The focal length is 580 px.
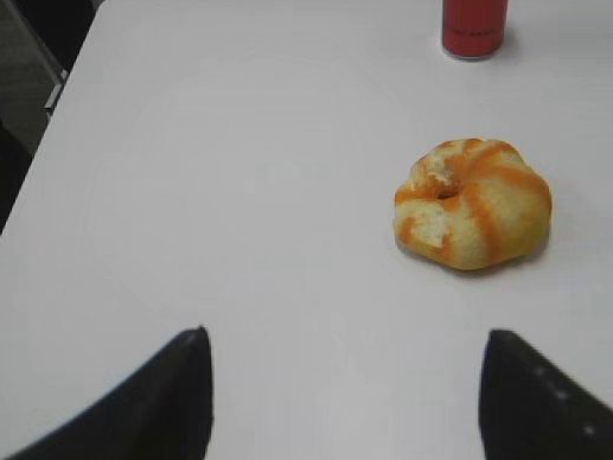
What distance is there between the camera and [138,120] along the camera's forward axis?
1.687ft

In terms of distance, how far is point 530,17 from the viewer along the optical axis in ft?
1.718

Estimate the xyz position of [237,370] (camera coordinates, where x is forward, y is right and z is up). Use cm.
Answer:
(35.5, -4.1, -8.4)

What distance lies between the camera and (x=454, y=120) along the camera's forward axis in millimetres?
457

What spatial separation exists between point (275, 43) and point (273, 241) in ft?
0.778

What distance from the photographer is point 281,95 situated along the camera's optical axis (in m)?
0.508

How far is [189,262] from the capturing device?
0.410 meters

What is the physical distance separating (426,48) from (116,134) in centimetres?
28.2

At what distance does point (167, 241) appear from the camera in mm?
425

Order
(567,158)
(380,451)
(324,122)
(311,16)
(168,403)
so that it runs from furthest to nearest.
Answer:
(311,16), (324,122), (567,158), (380,451), (168,403)

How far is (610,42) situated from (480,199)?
0.251m

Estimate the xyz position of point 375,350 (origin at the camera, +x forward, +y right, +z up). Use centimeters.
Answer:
(34.9, 4.1, -7.2)

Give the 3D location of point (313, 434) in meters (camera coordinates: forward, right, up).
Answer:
(0.324, 0.004, -0.112)

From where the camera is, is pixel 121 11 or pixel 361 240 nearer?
pixel 361 240

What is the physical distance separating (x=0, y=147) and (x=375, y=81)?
1.208 feet

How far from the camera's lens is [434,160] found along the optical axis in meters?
0.399

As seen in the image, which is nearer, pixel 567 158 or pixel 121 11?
pixel 567 158

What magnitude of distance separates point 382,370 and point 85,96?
1.248 ft

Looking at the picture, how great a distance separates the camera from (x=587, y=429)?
0.080 meters

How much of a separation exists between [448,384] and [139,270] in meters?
0.221

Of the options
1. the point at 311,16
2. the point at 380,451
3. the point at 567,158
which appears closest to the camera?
the point at 380,451

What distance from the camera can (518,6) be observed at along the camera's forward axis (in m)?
0.536

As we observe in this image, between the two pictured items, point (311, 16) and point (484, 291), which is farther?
point (311, 16)
